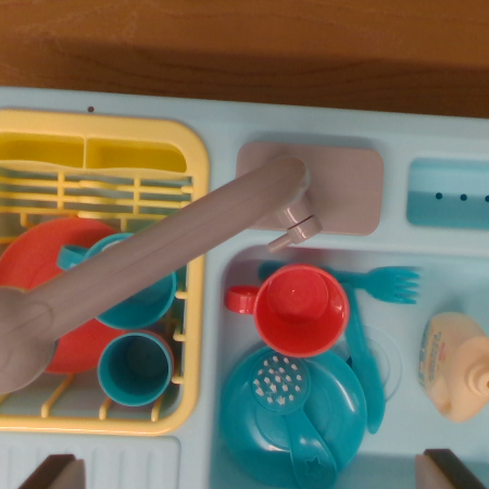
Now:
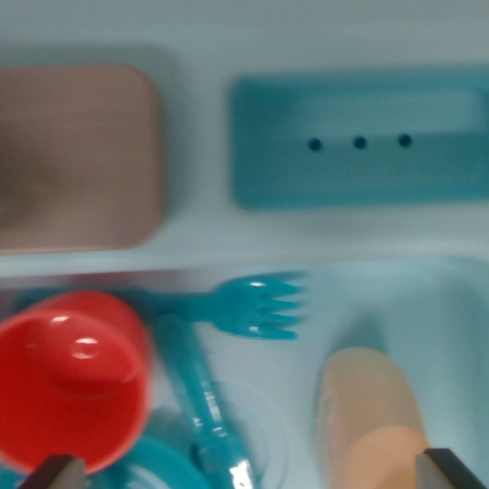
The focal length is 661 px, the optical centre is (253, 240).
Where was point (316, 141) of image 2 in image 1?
[440, 194]
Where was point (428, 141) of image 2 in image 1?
out of view
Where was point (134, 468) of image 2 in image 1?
[316, 365]
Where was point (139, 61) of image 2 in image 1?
[373, 149]
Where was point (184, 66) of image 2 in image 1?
[393, 153]
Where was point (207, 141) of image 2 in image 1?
[399, 189]
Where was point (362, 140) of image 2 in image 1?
[465, 196]
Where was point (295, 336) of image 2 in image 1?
[415, 302]
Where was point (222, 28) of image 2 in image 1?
[413, 137]
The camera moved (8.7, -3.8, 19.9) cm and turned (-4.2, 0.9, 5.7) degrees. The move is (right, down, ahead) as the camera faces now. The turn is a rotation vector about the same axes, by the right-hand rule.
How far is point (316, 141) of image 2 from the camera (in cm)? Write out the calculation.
Same point in image 1: (440, 194)
Lens distortion: small
Corrected for the turn = (440, 194) rotated by (4.2, -0.9, -5.7) degrees = (423, 127)
Disparity in x = 423 - 316 = 107 px
Pixels from centre = 423 - 253 = 170 px
Depth = (focal length × move right - pixels from centre × move ahead) / disparity = (661 × 8.7 - 170 × 19.9) / 107 = (5750.7 - 3383) / 107 = 2367.7 / 107 = 22.1 cm
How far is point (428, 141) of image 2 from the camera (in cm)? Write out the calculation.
Same point in image 1: out of view, so can't triangulate
Depth ≈ 23.1 cm
